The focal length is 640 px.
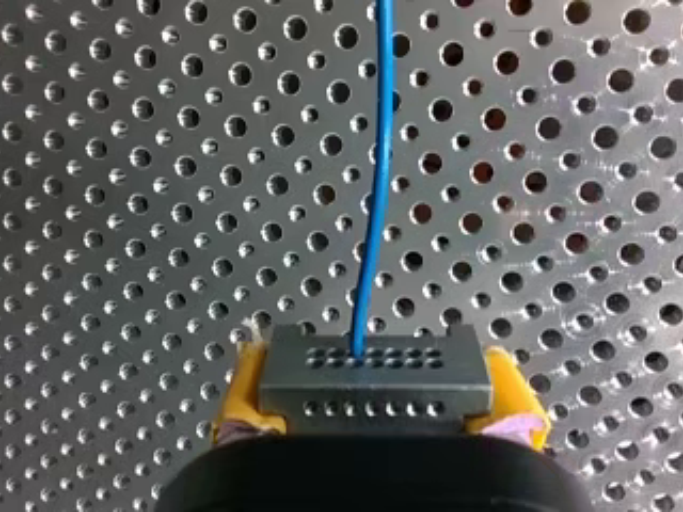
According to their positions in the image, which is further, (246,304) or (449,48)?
(246,304)

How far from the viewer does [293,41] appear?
0.818ft

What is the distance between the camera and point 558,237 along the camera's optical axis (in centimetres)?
24.5

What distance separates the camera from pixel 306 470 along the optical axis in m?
0.08

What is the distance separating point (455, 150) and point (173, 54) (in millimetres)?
118

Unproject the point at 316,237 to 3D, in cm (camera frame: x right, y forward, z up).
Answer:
(-1.0, 27.1, 0.8)

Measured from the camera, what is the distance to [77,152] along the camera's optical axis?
281mm

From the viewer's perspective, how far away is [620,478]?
0.861 ft

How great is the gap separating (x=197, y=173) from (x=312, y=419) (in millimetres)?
177

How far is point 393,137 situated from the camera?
0.818ft

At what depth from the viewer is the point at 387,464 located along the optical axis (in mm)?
79

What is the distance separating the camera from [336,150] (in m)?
0.26

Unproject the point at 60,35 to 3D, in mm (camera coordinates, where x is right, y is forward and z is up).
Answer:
(-115, 272, 90)

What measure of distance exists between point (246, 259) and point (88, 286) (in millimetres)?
79

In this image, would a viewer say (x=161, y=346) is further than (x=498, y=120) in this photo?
Yes

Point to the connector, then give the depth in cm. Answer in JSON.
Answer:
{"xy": [374, 374], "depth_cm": 11.5}

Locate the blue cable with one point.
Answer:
(378,182)

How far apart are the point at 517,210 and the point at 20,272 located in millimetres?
224

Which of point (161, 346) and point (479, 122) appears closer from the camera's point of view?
point (479, 122)
